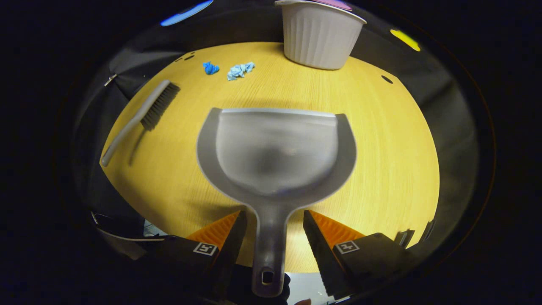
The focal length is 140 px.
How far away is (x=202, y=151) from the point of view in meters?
0.154

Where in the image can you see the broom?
(142, 116)

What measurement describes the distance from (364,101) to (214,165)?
0.309 meters

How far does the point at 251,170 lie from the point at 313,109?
0.493 feet

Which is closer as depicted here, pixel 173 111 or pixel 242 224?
pixel 242 224

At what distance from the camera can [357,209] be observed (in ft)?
0.485

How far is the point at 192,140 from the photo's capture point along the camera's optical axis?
199 millimetres

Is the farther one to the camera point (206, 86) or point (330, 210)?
point (206, 86)

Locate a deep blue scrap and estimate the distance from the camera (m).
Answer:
(209, 67), 0.247 m

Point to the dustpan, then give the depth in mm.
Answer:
(275, 148), 180 mm

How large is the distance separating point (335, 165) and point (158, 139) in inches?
12.70

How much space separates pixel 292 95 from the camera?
0.726 feet

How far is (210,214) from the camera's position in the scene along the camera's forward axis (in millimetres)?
157

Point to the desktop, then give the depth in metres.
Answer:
[381,140], 0.183 metres

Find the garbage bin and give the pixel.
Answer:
[318,36]

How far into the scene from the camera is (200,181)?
0.573 feet

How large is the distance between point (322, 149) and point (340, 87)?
0.181m

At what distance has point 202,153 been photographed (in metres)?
0.152

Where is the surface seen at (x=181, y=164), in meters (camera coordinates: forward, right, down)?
(0.185, -0.148, 0.015)

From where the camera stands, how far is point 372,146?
0.591 ft

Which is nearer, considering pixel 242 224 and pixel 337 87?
pixel 242 224

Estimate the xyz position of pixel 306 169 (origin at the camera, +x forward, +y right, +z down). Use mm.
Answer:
(170, 44, 20)
